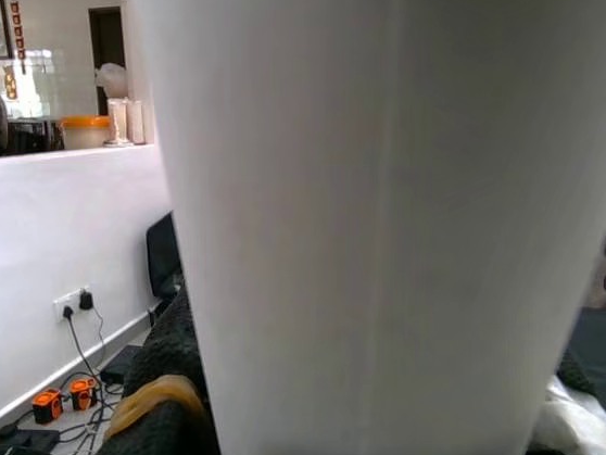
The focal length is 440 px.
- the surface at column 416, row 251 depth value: 5.1cm.
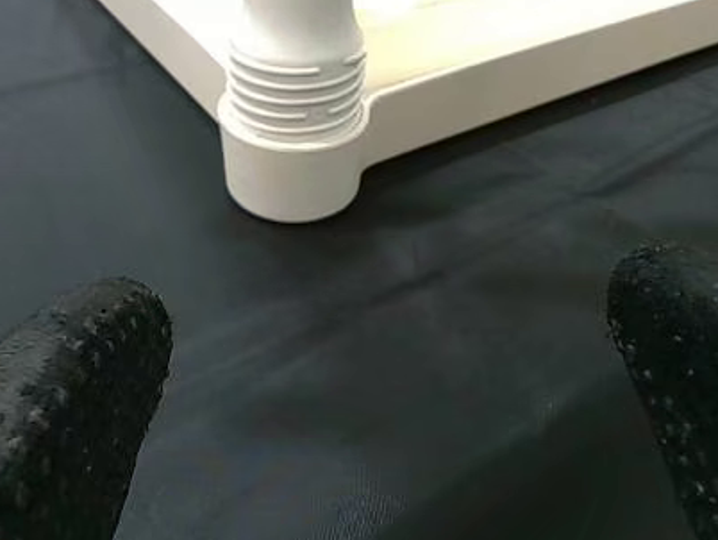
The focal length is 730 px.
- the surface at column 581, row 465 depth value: 19.6cm.
